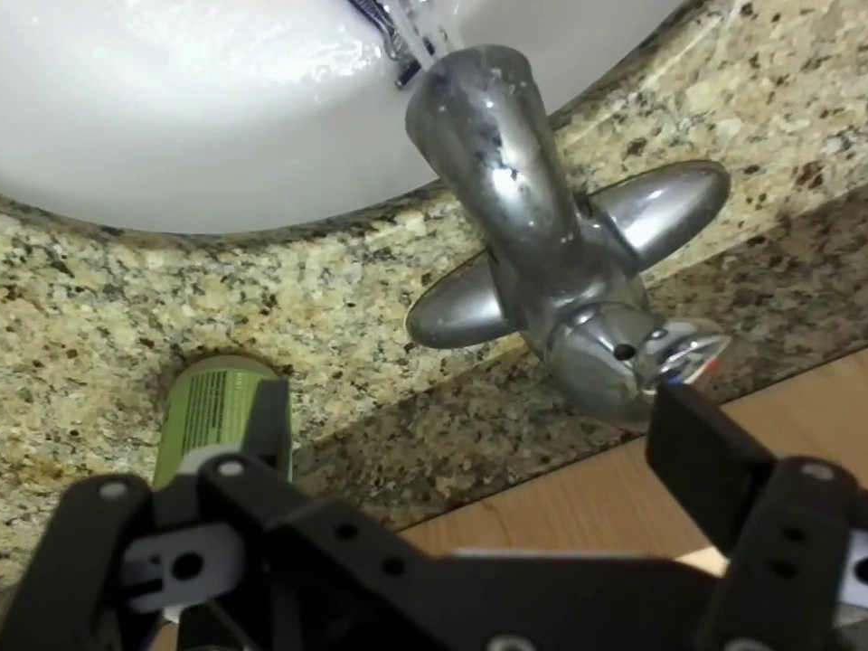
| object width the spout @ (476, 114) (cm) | 3.5 |
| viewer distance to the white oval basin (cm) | 37.4 |
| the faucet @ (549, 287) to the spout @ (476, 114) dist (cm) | 8.5 |
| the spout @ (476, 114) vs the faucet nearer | spout |
